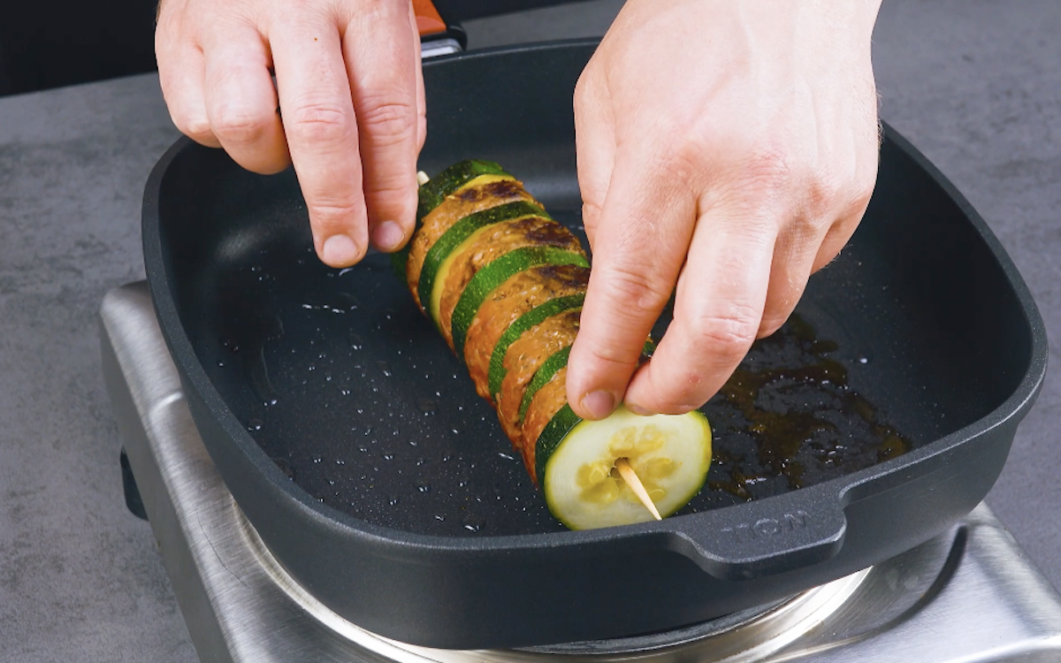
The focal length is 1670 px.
estimated 3D distance, the black square grill pan at 442,455 to the zucchini slice at 599,477 (millimeters) = 67
distance from the layered meat and zucchini skewer at 530,341 to the surface at 509,483 (millimeters) = 48
the black square grill pan range from camera (millimeters) = 543
estimated depth of the layered meat and zucchini skewer (millimeters) = 523
depth order the surface at 48,298 vs the zucchini slice at 599,477 - farther = surface at 48,298
